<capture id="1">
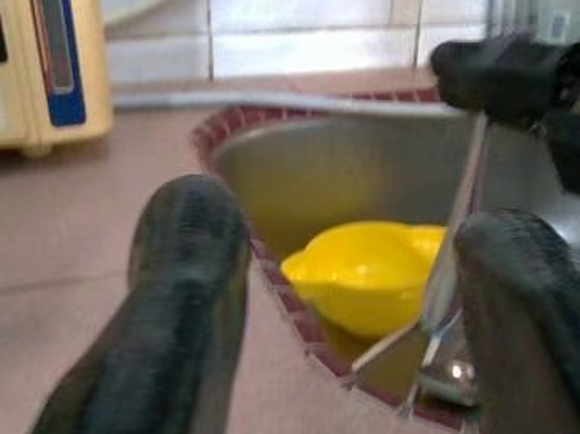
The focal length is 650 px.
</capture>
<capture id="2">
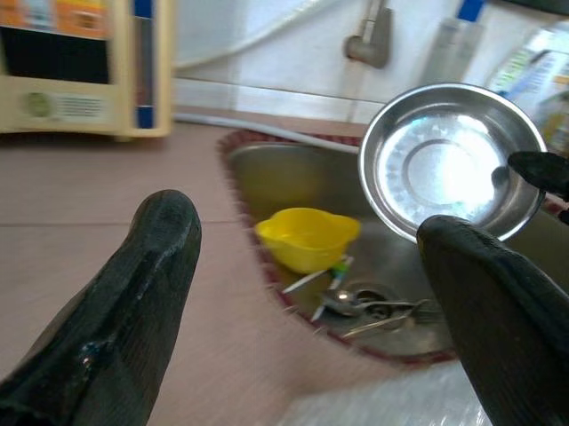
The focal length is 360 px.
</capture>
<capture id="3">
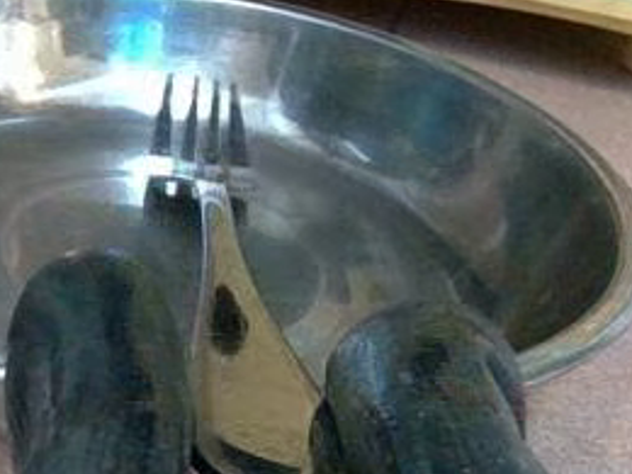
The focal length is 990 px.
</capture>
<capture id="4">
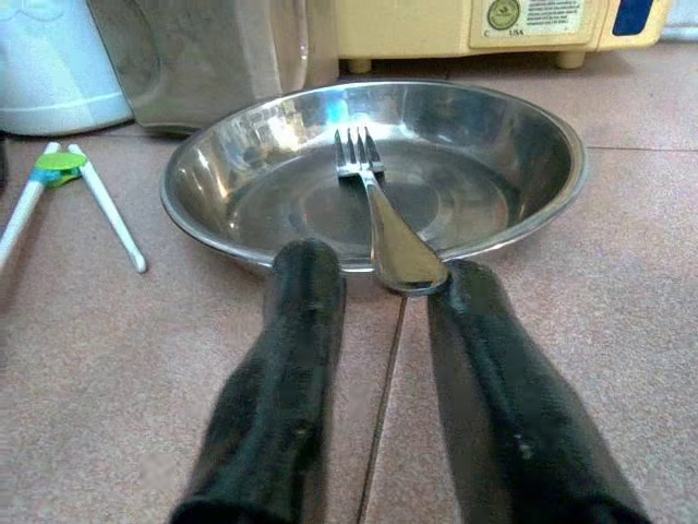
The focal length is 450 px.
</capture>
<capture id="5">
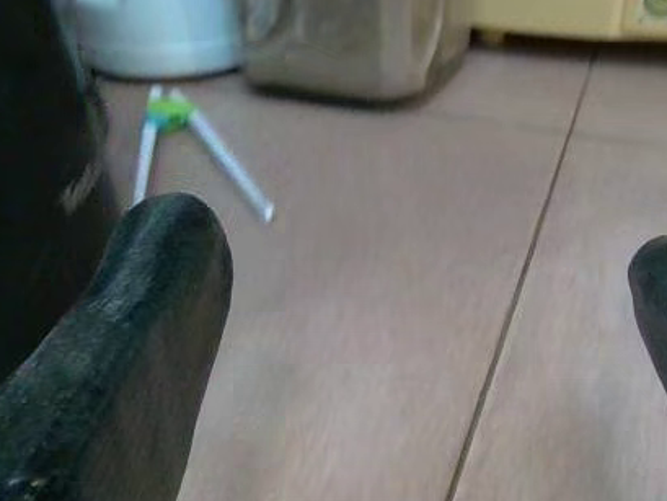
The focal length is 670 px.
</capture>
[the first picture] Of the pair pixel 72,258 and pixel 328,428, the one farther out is pixel 72,258.
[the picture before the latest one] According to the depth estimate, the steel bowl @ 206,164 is 19.1 centimeters from the camera.
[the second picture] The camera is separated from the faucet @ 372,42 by 46.1 centimeters.
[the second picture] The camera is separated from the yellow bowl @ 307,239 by 48.2 centimeters.
